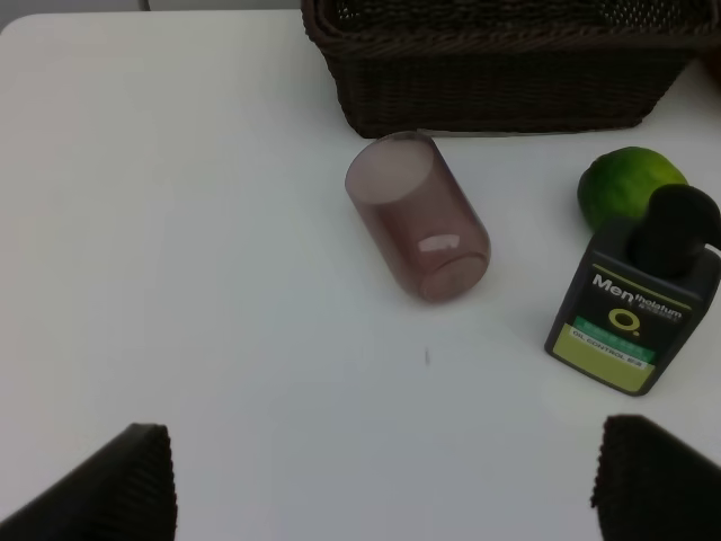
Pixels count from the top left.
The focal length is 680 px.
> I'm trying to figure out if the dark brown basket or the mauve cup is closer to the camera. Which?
the mauve cup
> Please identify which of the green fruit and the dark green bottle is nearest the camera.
the dark green bottle
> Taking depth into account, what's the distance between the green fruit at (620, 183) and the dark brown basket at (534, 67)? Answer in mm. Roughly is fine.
100 mm
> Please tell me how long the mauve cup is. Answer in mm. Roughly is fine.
112 mm
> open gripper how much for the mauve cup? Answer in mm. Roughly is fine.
62 mm
